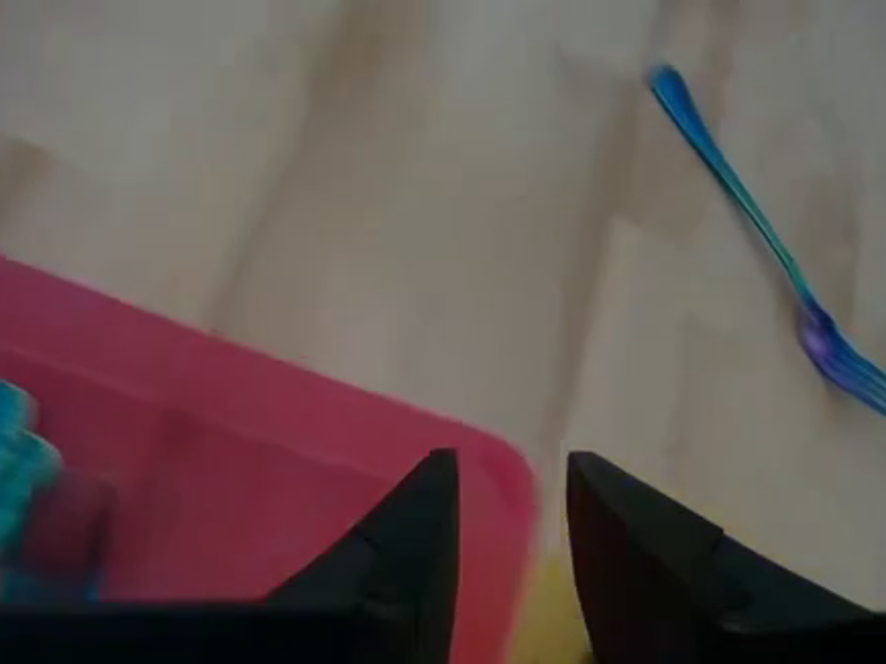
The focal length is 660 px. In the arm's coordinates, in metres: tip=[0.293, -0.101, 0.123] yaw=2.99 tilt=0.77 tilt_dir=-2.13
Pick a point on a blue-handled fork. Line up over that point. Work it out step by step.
Blue-handled fork: at (850, 369)
Spot straight below the gripper: (358, 552)
Error right in the image ≈ 0.243 m
Error up in the image ≈ 0.094 m
Image right, in the arm's axes = (cos(yaw), sin(yaw)) = (cos(2.99), sin(2.99)) = (-0.989, 0.151)
Image up, in the arm's axes = (-sin(yaw), cos(yaw)) = (-0.151, -0.989)
Move = error right * image right + error up * image up = 0.243 * (-0.989, 0.151) + 0.094 * (-0.151, -0.989) = (-0.255, -0.056) m
Target = tip + move = (0.293, -0.101) + (-0.255, -0.056) = (0.038, -0.157) m
Length of the move = sqrt((-0.255)^2 + (-0.056)^2) = 0.261 m
Lined up before the move (within 0.02 m)? 0.261 >= 0.02, so no
